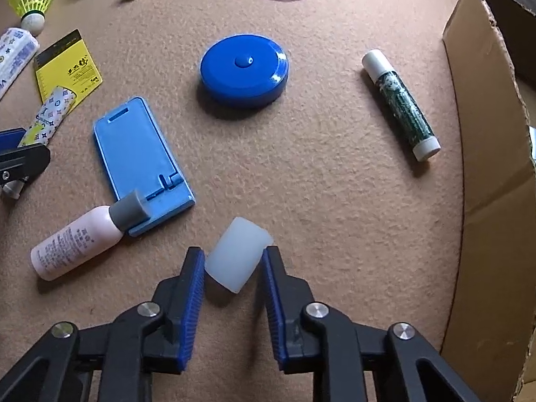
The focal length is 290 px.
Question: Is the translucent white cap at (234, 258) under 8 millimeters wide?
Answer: no

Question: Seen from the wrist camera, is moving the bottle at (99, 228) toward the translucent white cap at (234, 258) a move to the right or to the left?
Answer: right

